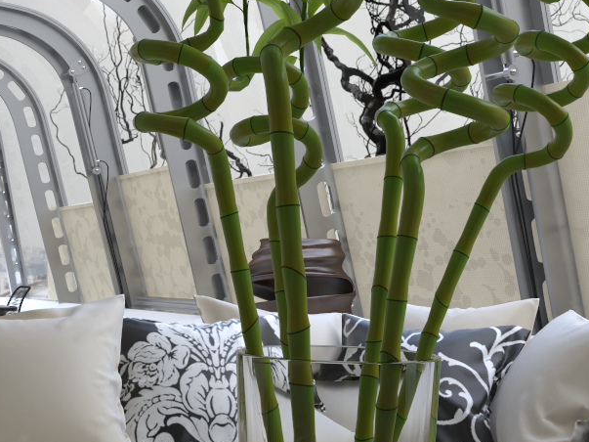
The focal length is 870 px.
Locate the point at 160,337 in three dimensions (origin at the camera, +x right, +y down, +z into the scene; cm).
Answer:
(-37, 32, 235)

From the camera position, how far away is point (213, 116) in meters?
6.36

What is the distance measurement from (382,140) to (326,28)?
13.7 feet

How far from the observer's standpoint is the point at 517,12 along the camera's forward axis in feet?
12.9

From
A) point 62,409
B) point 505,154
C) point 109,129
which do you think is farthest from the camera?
point 109,129

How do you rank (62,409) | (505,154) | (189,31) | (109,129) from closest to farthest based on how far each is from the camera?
(62,409)
(505,154)
(189,31)
(109,129)

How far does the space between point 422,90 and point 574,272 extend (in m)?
3.57

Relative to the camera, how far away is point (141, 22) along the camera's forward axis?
20.8ft

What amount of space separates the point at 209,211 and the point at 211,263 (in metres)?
0.41

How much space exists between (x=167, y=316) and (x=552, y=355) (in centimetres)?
497

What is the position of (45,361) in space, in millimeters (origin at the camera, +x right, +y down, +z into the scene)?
(-605, 341, 2071)

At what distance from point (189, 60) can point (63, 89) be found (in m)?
7.86

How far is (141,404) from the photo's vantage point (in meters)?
2.23

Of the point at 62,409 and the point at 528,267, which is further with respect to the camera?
the point at 528,267

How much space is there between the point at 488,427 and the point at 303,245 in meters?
1.94

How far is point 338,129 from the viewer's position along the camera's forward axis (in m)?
5.27

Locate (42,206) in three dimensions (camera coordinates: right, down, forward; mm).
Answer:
(-2638, -149, 8971)

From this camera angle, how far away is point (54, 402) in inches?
79.5

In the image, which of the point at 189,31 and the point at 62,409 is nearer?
the point at 62,409

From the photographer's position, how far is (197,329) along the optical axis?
2423 millimetres

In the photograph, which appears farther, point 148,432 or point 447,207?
point 447,207

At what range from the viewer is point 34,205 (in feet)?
29.3

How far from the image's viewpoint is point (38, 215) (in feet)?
29.3
